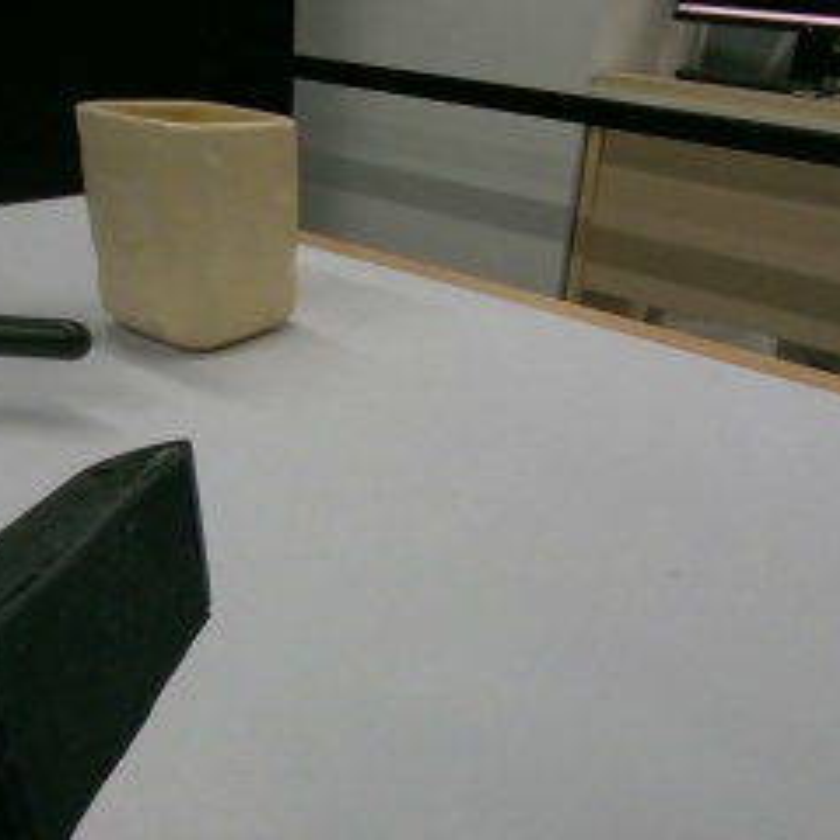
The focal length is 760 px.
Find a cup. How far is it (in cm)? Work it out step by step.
Location: (187, 162)
Edge pixels: (92, 225), (295, 225)
Apparent size = 295 - 92 = 203 px
Real size ≈ 9.8 cm
Depth = focal length * real size / apparent size = 760 * 9.8 / 203 = 36.7 cm
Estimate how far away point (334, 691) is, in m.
0.201
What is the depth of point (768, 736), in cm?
20.2
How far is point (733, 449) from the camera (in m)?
0.354
